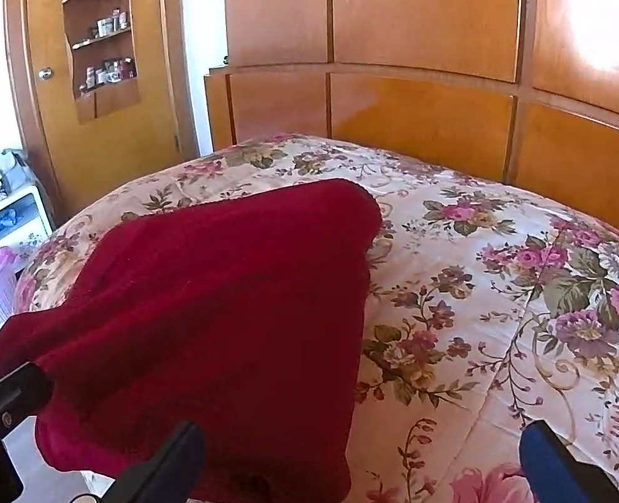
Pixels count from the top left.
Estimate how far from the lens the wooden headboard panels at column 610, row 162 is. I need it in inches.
roughly 16.1 inches
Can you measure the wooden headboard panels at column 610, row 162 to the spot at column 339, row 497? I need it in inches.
roughly 21.2 inches
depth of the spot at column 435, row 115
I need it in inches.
roughly 23.5 inches
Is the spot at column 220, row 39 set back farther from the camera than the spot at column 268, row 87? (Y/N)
Y
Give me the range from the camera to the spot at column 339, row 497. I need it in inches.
roughly 5.7 inches
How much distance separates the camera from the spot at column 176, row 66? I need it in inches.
roughly 79.9 inches
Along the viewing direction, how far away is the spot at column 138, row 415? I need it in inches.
roughly 5.8 inches
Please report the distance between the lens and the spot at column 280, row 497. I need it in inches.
roughly 5.7 inches
